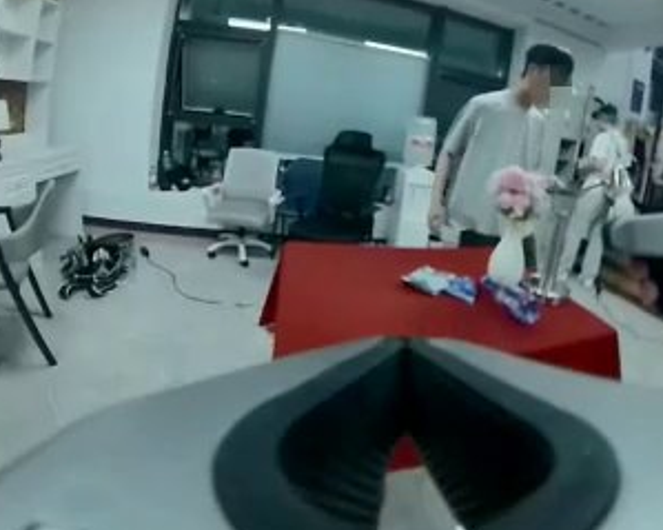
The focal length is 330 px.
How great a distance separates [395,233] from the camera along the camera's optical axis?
10.072 feet

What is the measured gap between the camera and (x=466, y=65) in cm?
308.5

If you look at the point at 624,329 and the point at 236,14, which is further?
the point at 236,14

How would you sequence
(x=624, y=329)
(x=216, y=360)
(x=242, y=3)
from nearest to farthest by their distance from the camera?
(x=216, y=360)
(x=624, y=329)
(x=242, y=3)

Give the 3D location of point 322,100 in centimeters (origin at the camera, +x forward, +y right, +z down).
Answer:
(306.4, -13.1, -160.8)

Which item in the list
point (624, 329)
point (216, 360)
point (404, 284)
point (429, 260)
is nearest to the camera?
point (404, 284)

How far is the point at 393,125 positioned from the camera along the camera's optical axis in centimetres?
325.6

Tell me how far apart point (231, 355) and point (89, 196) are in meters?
2.21

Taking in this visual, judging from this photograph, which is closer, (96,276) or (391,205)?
(96,276)

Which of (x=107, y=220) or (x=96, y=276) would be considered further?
(x=107, y=220)

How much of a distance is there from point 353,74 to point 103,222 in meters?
2.81

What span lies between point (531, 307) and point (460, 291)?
0.626ft

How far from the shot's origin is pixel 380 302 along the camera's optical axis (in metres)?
0.81

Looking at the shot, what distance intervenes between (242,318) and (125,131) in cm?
198.0

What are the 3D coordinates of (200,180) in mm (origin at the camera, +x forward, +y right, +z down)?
(3174, -1294, -770)

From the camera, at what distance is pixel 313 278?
35.51 inches

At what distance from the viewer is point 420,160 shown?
2788mm

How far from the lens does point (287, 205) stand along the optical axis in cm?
279.0

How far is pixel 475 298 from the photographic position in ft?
2.74

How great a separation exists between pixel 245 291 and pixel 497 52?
12.143 ft

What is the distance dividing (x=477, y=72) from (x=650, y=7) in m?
2.07

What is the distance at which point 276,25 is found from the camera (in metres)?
2.71

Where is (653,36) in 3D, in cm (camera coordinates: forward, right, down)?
(202.4, 349.7, -232.4)
